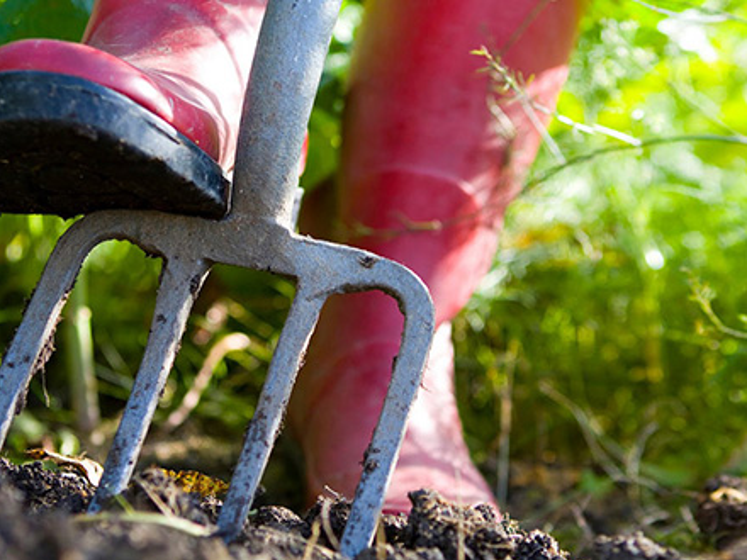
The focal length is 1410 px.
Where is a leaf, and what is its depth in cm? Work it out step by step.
Position in the image: (70, 462)
Endpoints: (28, 450), (101, 474)
Apparent span = √((101 - 28)² + (474 - 450)²) = 77 px
Physical span ≈ 3.8 cm
Distance from the camera = focal length × physical span / apparent span = 1410 × 3.8 / 77 = 69.6 cm
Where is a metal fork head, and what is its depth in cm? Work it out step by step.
Position in the image: (168, 330)
Endpoints: (19, 330), (423, 360)
Apparent span = √((423 - 19)² + (360 - 330)²) = 405 px
Physical span ≈ 19.2 cm
Distance from the camera = focal length × physical span / apparent span = 1410 × 19.2 / 405 = 66.8 cm
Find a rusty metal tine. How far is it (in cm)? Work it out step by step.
Position in the image: (391, 416)
Endpoints: (353, 555), (425, 287)
Apparent span = √((425 - 353)² + (555 - 287)²) = 278 px
Physical span ≈ 12.7 cm
Distance from the camera = focal length × physical span / apparent span = 1410 × 12.7 / 278 = 64.4 cm
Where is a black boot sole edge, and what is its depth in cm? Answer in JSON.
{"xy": [72, 150], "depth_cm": 62.3}
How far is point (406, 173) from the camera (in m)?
0.880
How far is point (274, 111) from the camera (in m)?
0.676
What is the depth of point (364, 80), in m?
0.919
